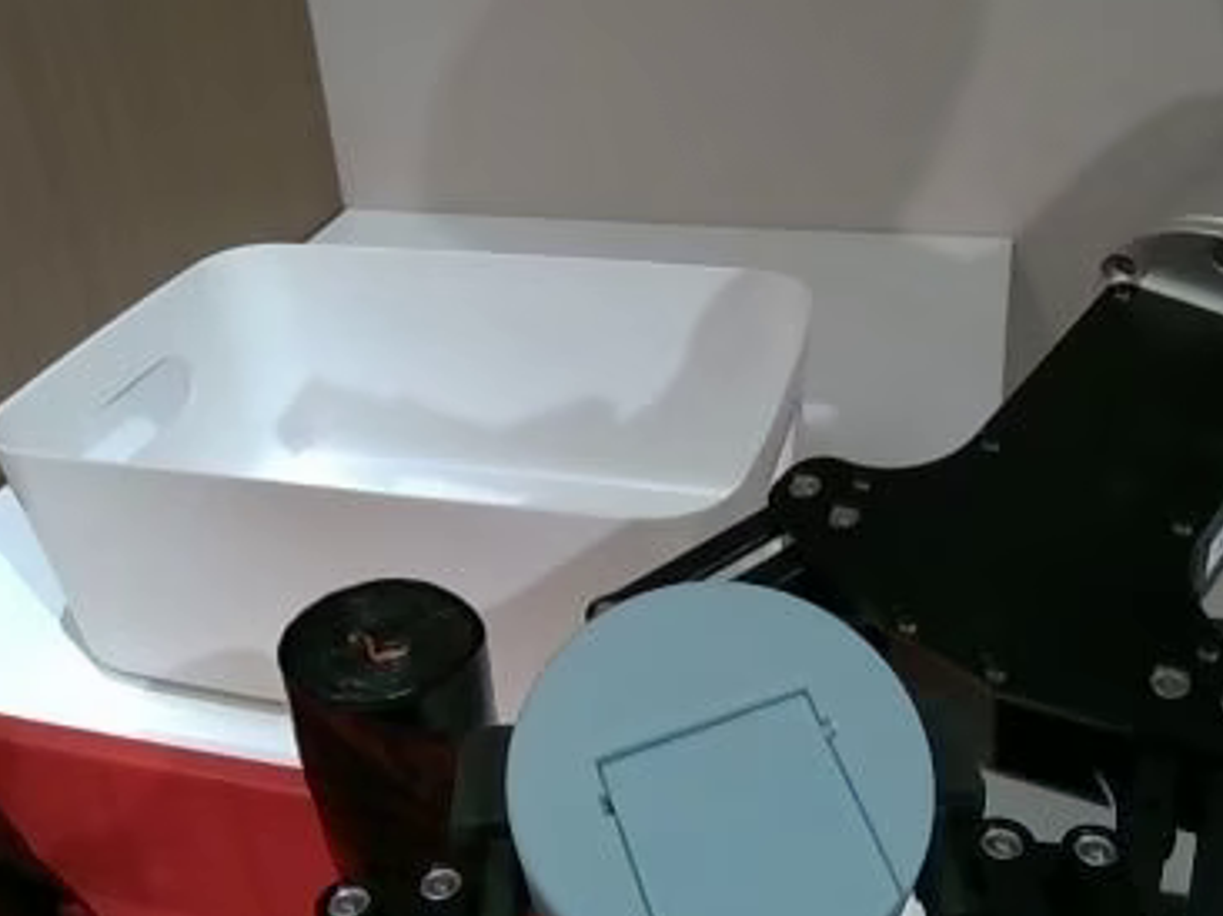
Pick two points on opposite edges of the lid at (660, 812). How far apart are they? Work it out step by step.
Physical span ≈ 5.0 cm
Edge pixels: (509, 812), (930, 812)
Span in the image = 930 − 509 = 421 px
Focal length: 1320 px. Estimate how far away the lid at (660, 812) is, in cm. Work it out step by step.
Distance = focal length × physical span / span in the image = 1320 × 5.0 / 421 = 15.7 cm
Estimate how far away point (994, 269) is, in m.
0.855
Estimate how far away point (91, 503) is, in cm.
47.7
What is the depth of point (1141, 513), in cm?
21.7
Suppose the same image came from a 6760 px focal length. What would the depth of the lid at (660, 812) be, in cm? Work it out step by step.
Distance = focal length × physical span / span in the image = 6760 × 5.0 / 421 = 80.3 cm
